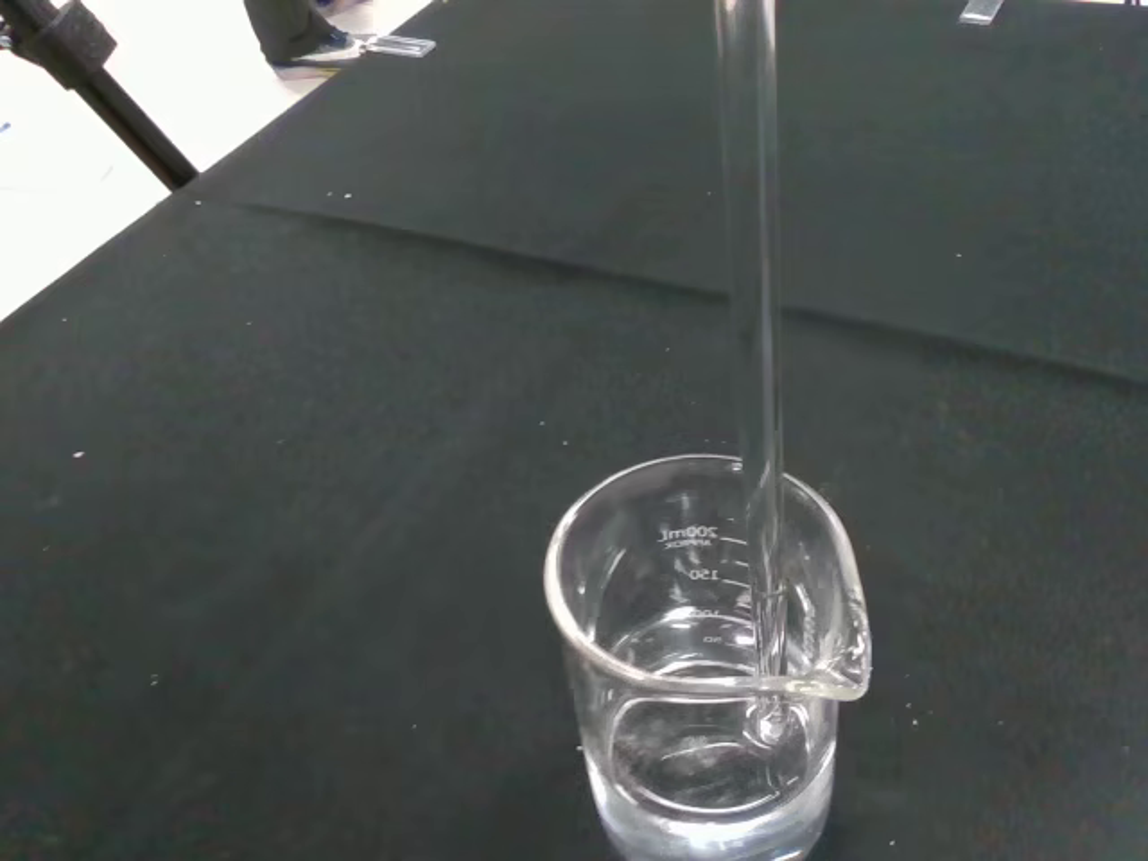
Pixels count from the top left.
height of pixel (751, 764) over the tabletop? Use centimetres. 4.0
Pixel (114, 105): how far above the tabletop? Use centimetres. 3.8
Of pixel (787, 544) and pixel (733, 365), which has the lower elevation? pixel (733, 365)
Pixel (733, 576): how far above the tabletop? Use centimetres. 6.0
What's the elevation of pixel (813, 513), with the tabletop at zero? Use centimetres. 9.6
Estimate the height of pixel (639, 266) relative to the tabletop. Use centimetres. 0.0
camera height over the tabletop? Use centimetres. 28.4
